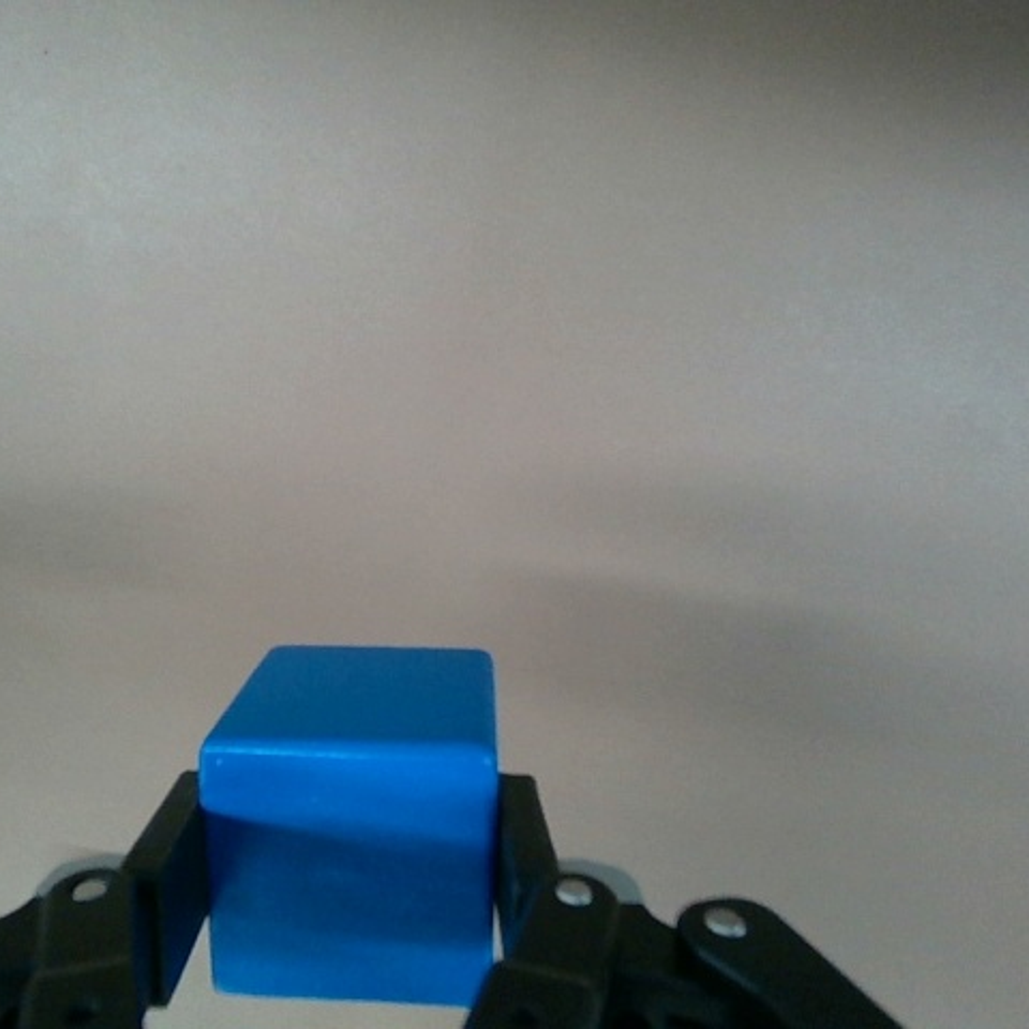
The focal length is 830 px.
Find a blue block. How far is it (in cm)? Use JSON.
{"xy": [350, 847], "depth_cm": 13.3}
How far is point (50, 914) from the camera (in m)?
0.11
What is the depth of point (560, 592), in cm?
46.5
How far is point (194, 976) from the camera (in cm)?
54.3
